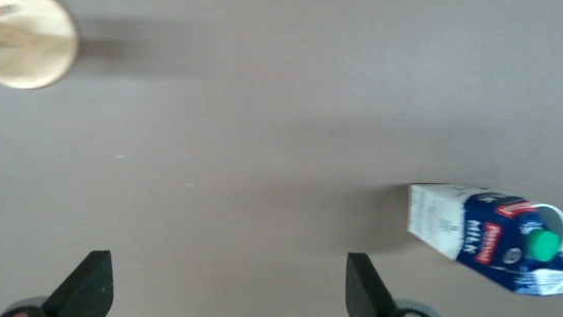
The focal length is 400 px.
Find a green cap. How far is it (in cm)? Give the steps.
Position in the image: (543, 242)
Opposite edges: (537, 260), (546, 230)
Span in the image = √((546 − 537)² + (260 − 230)²) = 31 px
Real span ≈ 3.1 cm
Distance from the camera = focal length × real span ÷ span in the image = 400 × 3.1 ÷ 31 = 40.0 cm
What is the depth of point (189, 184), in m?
0.55
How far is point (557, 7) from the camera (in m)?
0.58
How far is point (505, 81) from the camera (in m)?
0.58
